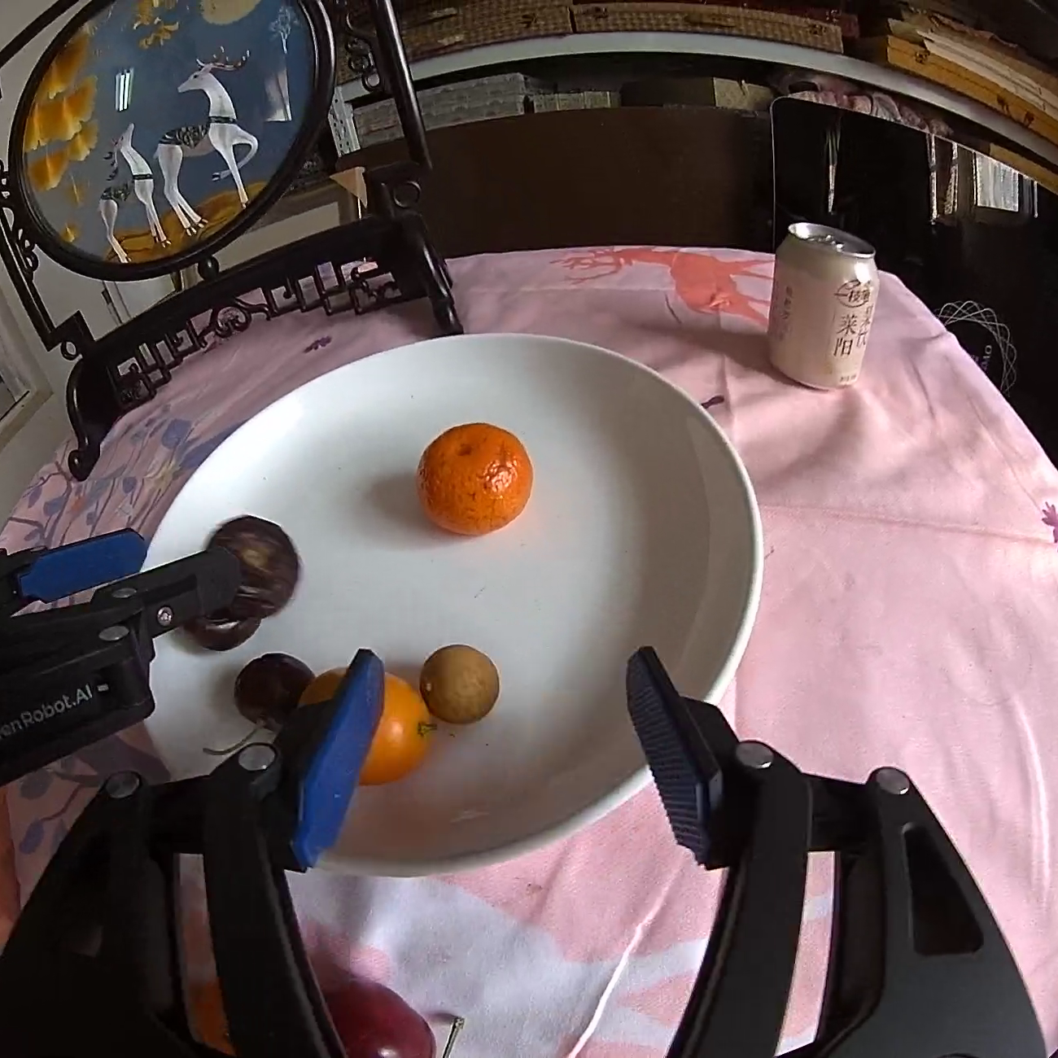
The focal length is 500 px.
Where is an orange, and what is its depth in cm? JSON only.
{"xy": [476, 472], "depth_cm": 18.6}
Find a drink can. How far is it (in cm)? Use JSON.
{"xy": [824, 273], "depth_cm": 19.8}
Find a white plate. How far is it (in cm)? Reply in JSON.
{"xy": [635, 545], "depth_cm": 18.8}
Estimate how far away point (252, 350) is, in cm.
41.1
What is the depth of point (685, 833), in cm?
6.9
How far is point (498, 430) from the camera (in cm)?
19.4
